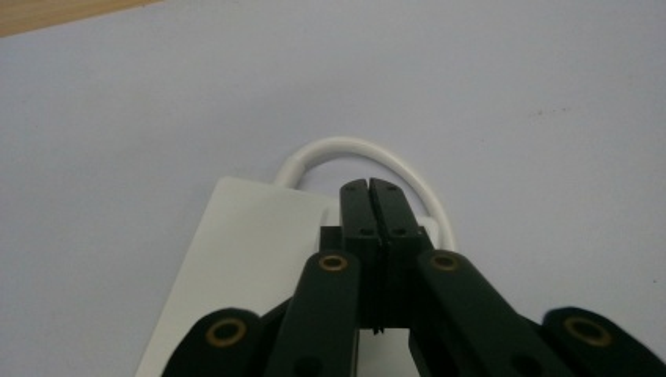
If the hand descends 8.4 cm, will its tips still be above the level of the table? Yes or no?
no

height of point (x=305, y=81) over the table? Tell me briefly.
Measured up from the table, point (x=305, y=81) is at 0.0 cm.

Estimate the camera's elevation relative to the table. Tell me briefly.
The camera is 13.8 cm above the table.

